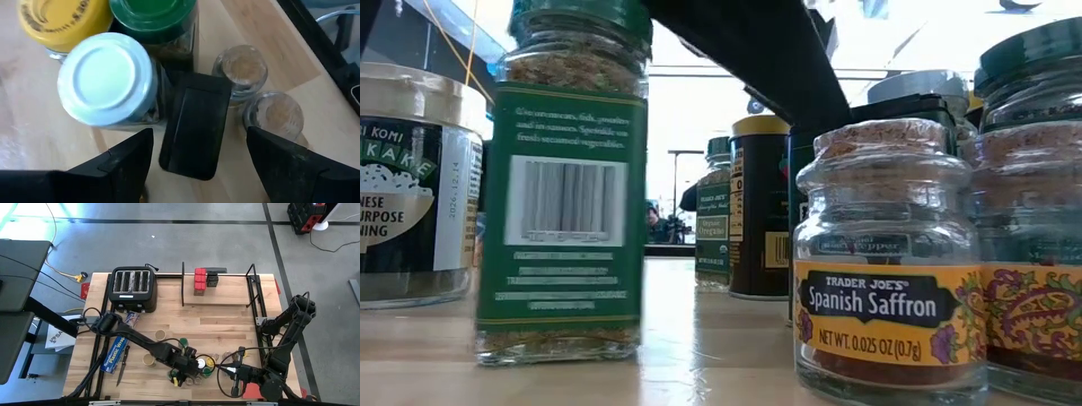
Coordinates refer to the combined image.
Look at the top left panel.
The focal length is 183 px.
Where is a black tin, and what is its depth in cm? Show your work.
Position in the image: (193, 126)
Opposite edges: (185, 175), (205, 74)
Size in the image = sqrt((205 - 185)^2 + (175 - 74)^2) = 103 px
Real size ≈ 5.4 cm
Distance = focal length * real size / size in the image = 183 * 5.4 / 103 = 9.6 cm
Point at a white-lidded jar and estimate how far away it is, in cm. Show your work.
Position in the image: (106, 79)
Opposite edges: (57, 80), (157, 80)
Size in the image = 157 - 57 = 100 px
Real size ≈ 4.5 cm
Distance = focal length * real size / size in the image = 183 * 4.5 / 100 = 8.2 cm
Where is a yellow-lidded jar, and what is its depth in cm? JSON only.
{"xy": [61, 22], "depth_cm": 8.8}
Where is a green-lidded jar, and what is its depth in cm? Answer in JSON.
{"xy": [152, 17], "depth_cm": 8.6}
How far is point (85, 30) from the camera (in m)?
0.090
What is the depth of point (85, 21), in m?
0.088
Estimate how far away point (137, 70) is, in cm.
8.0
